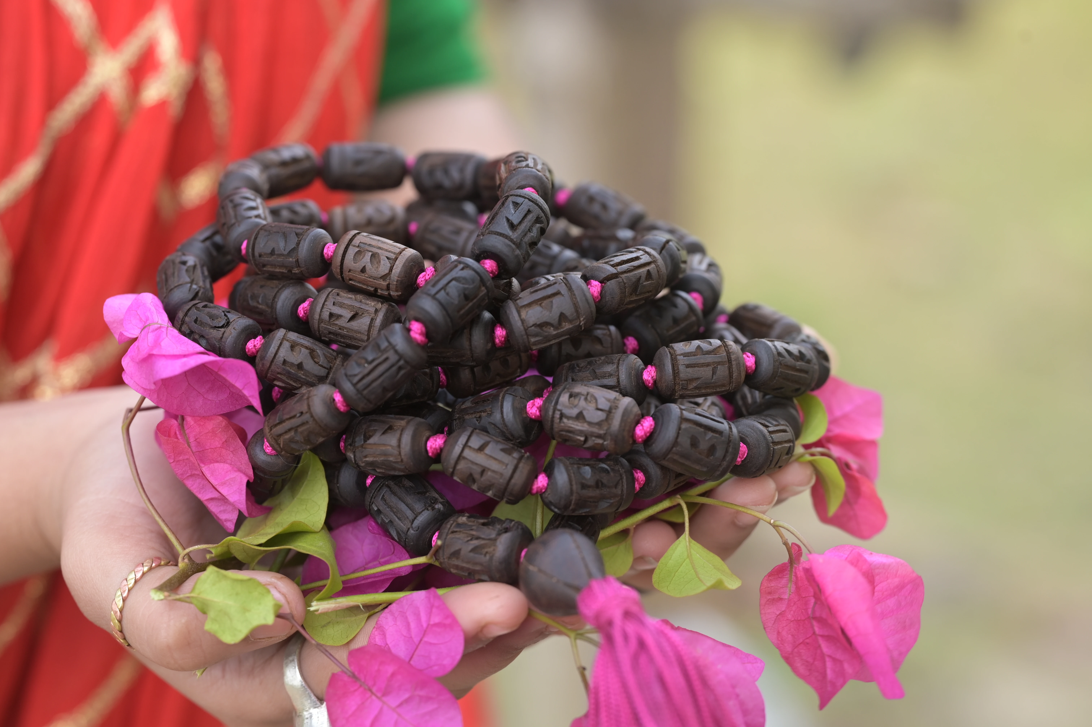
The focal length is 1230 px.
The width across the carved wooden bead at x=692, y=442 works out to 1.5 centimeters.
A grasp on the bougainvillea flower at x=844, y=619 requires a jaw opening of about 3.8 centimeters.
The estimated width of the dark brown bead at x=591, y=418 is 1.4 centimeters.
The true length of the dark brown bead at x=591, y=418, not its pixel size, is 2.1 centimeters.
